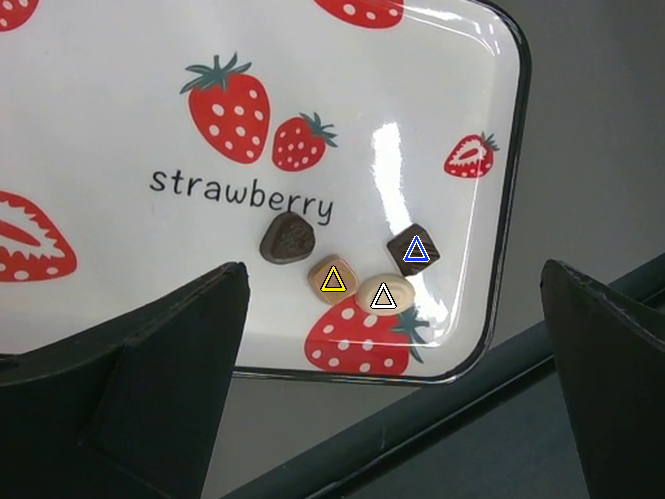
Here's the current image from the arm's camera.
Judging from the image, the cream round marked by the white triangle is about 4 cm long.
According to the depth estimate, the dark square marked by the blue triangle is 34 cm from the camera.
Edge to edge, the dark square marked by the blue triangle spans 3 cm.
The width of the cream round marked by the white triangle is 3 cm.
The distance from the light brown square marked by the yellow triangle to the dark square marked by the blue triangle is 6 cm.
